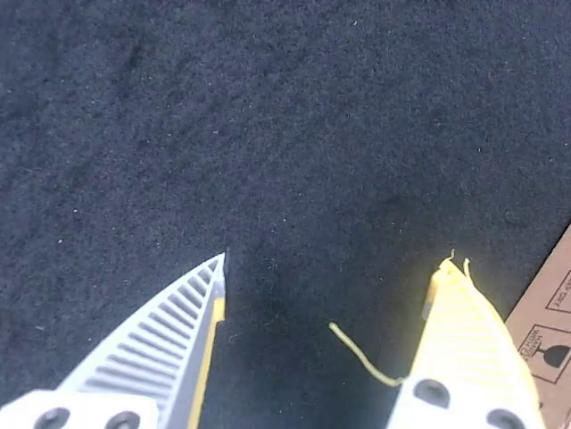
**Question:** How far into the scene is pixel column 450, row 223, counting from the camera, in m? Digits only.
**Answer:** 0.185

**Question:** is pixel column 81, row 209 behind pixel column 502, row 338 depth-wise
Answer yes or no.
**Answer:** Yes.

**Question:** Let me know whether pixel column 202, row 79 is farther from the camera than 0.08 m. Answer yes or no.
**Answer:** Yes.

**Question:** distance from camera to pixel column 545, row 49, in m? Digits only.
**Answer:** 0.210

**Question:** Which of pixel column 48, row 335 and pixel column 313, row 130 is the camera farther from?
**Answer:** pixel column 313, row 130

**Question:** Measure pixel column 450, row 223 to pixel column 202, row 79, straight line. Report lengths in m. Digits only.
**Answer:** 0.125

